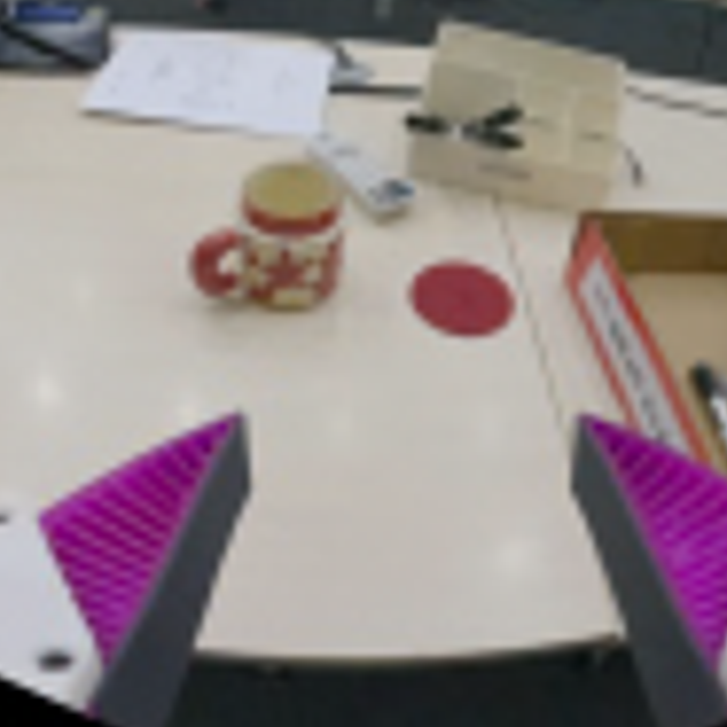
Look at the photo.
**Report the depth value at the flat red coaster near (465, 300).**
582 mm

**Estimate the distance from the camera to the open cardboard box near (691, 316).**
591 mm

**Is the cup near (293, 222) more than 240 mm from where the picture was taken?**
Yes

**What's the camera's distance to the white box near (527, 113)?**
675 mm

